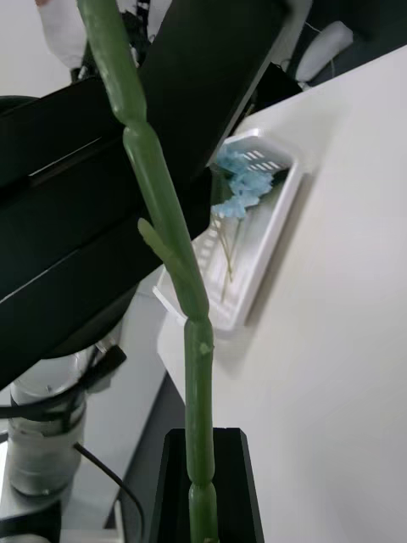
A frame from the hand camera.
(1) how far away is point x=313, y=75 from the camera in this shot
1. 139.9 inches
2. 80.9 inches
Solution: 2
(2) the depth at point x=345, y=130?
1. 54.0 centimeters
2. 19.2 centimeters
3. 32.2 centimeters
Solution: 1
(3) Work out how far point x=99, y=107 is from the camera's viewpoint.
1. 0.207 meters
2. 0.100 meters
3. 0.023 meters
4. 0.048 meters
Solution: 2
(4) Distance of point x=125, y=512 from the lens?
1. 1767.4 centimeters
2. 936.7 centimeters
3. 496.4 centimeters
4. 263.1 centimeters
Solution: 4
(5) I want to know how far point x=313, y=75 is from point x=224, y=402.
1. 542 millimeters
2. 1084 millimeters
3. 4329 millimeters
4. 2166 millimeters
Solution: 4
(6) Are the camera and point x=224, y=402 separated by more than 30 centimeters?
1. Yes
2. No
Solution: 1
